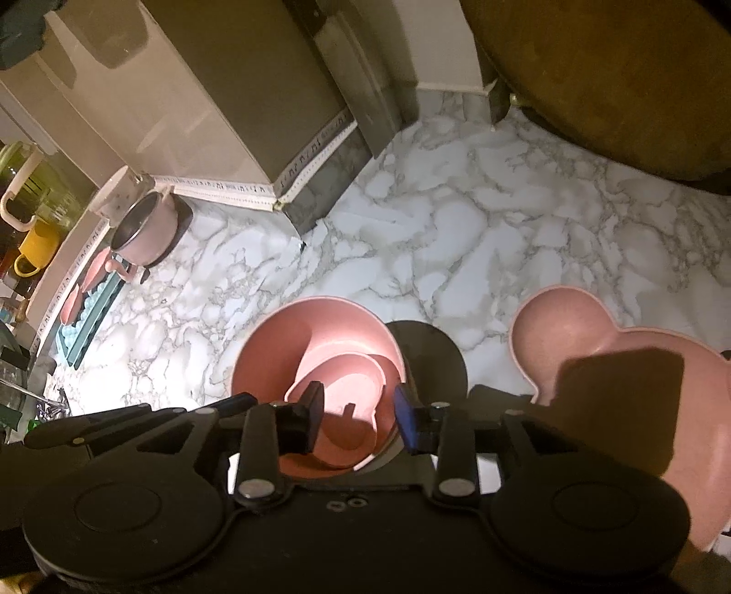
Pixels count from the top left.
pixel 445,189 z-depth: 352 millimeters
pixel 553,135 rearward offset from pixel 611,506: 297 millimeters
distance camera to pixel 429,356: 276 millimeters
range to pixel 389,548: 43 millimeters
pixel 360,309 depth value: 203 millimeters
